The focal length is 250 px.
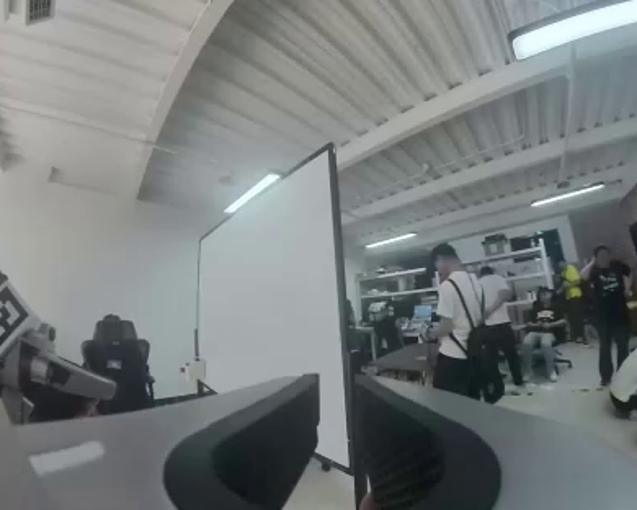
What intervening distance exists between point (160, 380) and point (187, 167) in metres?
2.624

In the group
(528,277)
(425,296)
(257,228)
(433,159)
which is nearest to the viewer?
(257,228)

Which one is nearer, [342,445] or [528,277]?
[342,445]

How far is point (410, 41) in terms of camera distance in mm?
1276

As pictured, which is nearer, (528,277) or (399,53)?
(399,53)

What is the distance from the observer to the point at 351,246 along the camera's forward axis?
5482 mm

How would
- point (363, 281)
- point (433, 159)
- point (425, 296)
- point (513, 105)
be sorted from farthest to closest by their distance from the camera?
point (363, 281) → point (425, 296) → point (433, 159) → point (513, 105)

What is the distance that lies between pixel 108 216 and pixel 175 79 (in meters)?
2.289

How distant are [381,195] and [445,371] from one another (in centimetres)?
280.4

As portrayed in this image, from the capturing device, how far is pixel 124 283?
2.667m

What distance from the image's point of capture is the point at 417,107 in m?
1.863

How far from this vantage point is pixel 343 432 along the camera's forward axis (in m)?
0.529

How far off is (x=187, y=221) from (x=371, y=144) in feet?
9.007

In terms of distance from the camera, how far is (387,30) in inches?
47.72

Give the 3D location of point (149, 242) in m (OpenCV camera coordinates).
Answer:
(-2.244, -0.157, 2.974)

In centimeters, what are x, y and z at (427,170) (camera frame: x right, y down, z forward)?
(135.1, -105.9, 284.8)

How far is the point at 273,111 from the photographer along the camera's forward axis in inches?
77.21

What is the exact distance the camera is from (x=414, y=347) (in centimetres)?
252.5

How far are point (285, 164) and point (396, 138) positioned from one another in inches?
51.92

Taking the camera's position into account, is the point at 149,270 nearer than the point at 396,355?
No

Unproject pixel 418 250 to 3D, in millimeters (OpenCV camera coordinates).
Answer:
(2015, -82, 4748)

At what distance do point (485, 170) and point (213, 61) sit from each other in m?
3.103

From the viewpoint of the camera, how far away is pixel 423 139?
2.329m
